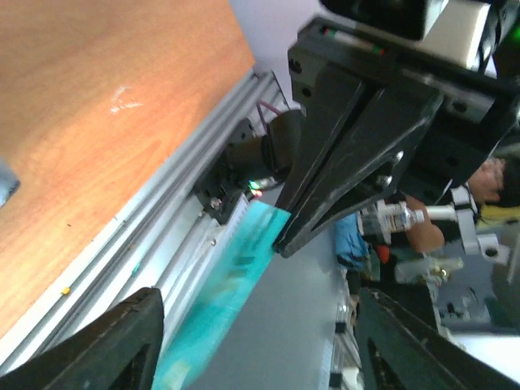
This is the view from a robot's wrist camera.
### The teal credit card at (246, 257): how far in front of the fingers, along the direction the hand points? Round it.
3 centimetres.

